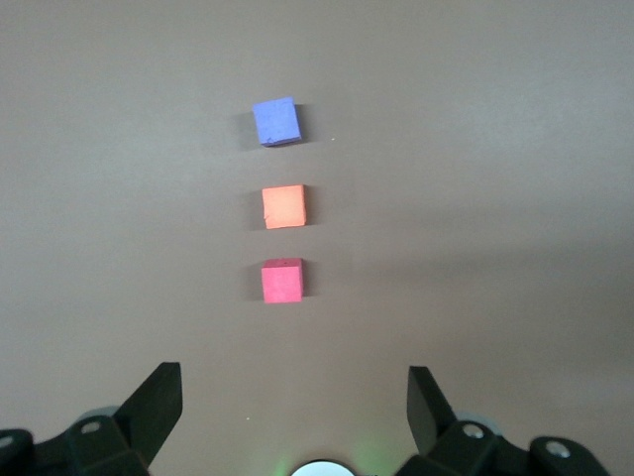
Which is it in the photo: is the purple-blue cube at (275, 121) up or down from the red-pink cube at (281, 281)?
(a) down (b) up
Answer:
(b)
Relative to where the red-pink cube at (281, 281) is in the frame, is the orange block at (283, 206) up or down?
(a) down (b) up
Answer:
(b)
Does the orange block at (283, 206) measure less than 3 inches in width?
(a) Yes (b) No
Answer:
(a)
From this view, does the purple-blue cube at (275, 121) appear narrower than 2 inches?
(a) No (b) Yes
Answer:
(a)
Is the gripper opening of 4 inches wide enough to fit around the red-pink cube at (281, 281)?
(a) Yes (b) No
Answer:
(a)
